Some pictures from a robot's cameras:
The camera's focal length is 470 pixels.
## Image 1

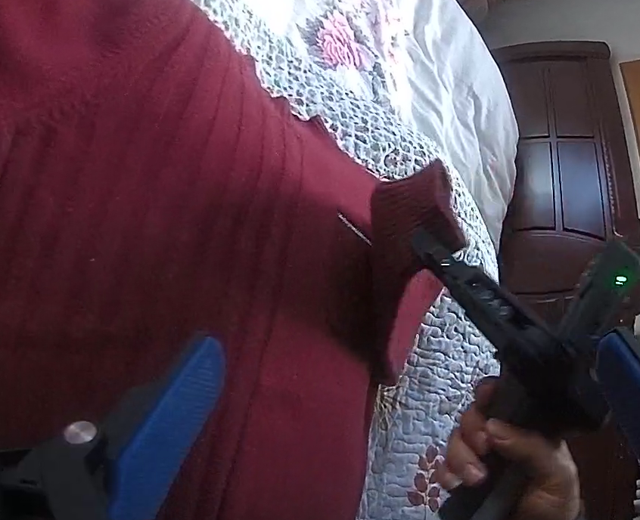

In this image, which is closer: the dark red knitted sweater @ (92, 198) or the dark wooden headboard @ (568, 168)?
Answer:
The dark red knitted sweater
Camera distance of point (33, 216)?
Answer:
23.2 cm
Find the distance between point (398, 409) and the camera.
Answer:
64.6 cm
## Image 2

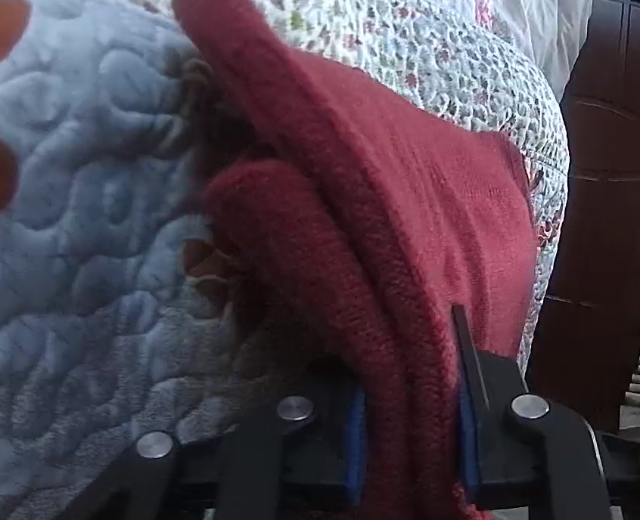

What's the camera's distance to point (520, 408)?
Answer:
7.5 cm
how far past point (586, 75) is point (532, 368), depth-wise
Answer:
16.0 cm
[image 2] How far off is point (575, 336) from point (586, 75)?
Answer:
73.1 cm
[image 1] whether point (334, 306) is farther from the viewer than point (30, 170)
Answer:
Yes
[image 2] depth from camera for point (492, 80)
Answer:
44.4 cm
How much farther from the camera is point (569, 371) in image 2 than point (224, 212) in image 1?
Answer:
83.2 cm
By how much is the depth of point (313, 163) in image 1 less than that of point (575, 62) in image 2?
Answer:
53.1 cm
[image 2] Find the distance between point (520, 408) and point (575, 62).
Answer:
117.5 cm
